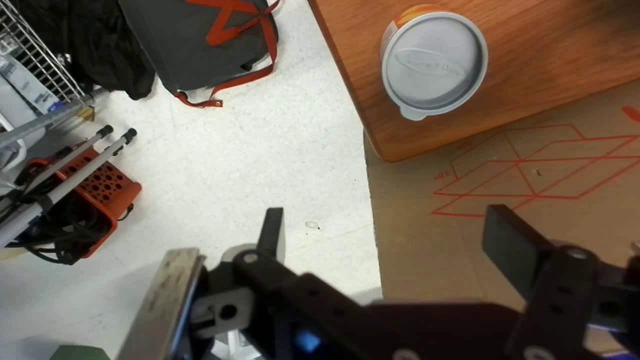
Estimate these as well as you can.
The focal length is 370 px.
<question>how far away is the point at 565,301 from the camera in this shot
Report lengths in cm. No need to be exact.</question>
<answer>9 centimetres</answer>
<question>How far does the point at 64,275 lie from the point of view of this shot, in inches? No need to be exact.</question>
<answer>62 inches</answer>
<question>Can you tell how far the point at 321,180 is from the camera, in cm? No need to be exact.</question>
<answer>119 centimetres</answer>
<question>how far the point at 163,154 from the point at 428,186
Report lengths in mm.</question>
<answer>1059 millimetres</answer>
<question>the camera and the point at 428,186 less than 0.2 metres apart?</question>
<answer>no</answer>
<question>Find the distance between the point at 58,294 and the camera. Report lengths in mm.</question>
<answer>1648 millimetres</answer>
